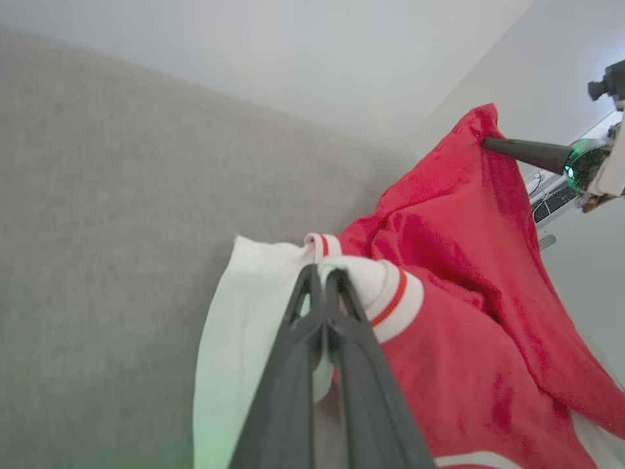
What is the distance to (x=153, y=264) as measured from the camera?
5.77 inches

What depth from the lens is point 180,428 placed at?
0.12 metres

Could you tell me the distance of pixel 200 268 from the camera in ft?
0.52

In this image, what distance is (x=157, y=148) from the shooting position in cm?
19.0

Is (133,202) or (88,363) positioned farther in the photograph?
(133,202)

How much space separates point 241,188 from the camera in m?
0.20

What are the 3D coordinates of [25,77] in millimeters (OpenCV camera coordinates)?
(-160, -87, 173)

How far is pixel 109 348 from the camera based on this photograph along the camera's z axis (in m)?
0.12

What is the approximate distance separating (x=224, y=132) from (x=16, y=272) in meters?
0.15

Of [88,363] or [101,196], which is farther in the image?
[101,196]

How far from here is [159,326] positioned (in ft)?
0.44

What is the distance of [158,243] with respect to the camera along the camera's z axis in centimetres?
15.4

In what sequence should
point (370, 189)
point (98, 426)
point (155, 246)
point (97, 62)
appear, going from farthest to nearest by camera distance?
point (370, 189)
point (97, 62)
point (155, 246)
point (98, 426)

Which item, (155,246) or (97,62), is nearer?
(155,246)

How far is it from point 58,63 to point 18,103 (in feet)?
0.16

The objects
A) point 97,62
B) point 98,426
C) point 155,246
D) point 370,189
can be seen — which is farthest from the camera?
point 370,189

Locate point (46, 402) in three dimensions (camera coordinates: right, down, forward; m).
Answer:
(-0.085, 0.054, 0.103)

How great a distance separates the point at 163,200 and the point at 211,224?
27 mm

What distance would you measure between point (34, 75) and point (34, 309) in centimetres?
14.5

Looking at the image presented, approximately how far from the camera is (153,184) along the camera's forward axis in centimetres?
17.2

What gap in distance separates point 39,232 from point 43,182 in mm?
27

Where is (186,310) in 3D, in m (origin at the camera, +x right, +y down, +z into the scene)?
(-0.055, 0.033, 0.142)

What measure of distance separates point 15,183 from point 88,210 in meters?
0.03
